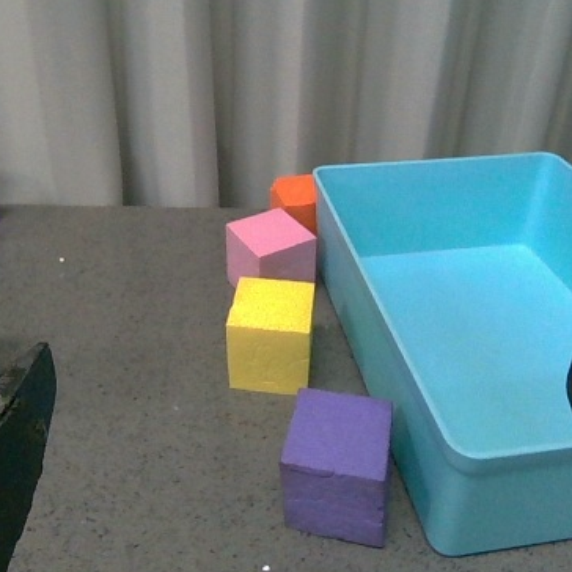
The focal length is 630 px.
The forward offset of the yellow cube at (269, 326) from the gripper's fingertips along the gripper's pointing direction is 26 centimeters.
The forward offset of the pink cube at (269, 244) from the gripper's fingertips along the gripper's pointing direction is 37 centimeters.
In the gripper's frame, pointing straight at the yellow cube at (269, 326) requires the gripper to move down.
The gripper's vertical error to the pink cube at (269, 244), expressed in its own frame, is 21 centimeters down.
